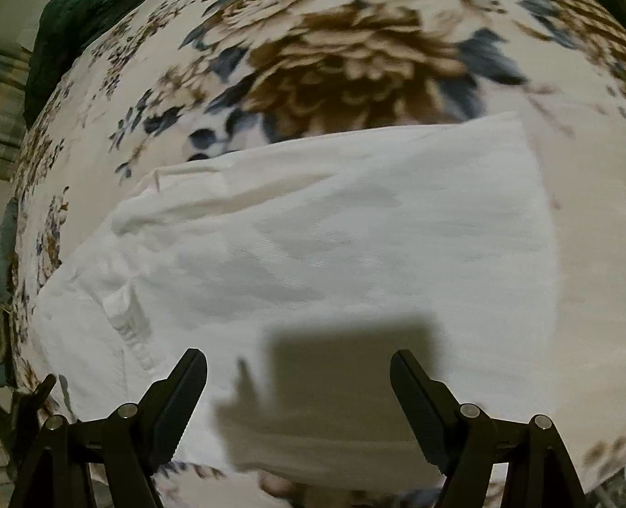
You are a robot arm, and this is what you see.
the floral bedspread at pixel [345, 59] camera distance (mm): 172
